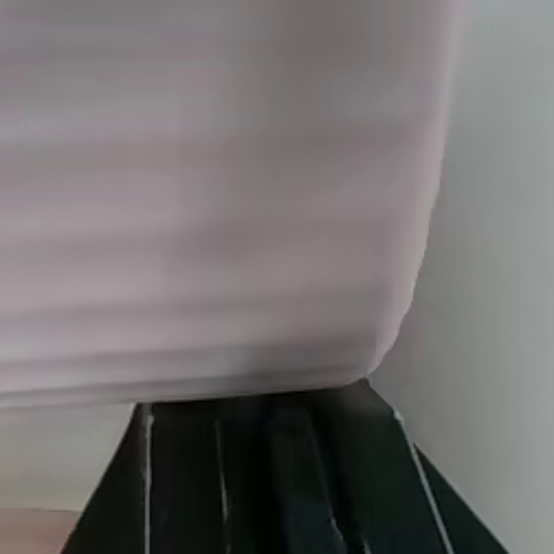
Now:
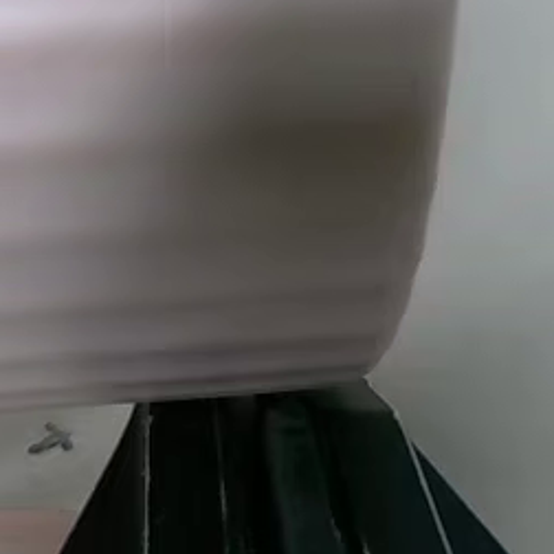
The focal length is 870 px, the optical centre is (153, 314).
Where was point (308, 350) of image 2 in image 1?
on the gripper
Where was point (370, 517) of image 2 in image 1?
on the gripper
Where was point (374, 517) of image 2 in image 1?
on the gripper
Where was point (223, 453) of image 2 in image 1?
on the gripper
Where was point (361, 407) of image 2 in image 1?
on the gripper
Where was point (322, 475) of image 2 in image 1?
on the gripper
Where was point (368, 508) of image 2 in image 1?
on the gripper
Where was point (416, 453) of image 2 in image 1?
on the gripper
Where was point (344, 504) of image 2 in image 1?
on the gripper
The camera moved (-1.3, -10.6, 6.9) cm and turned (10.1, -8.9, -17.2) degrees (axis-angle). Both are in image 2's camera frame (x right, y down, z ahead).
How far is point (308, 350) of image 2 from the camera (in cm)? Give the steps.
Match in image 1: it moves with the camera, so can't triangulate
Depth by eye ~ 6.6 cm
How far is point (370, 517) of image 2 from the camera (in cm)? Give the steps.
Match in image 1: it moves with the camera, so can't triangulate
Depth by eye ~ 6.5 cm
